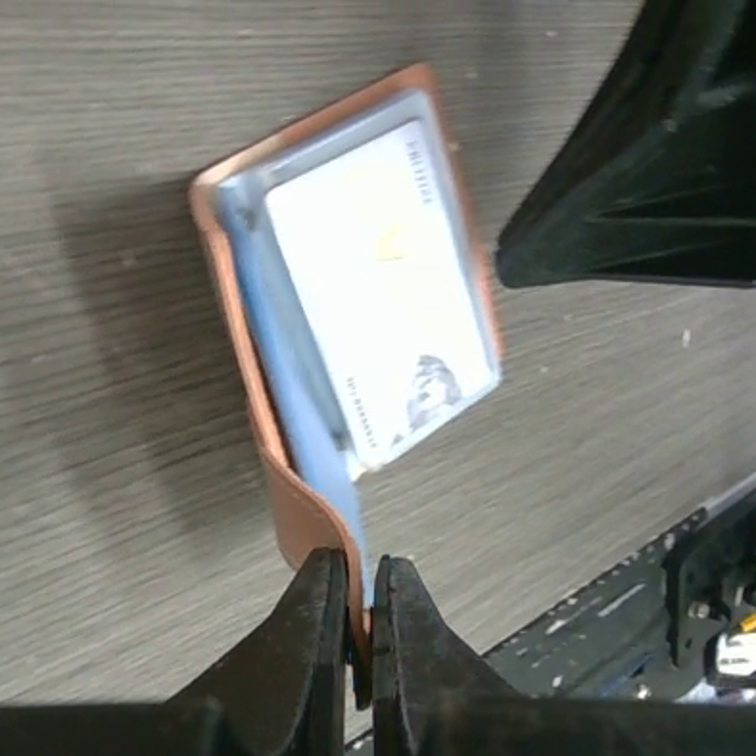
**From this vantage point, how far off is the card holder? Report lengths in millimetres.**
223

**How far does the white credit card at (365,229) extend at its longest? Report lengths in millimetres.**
86

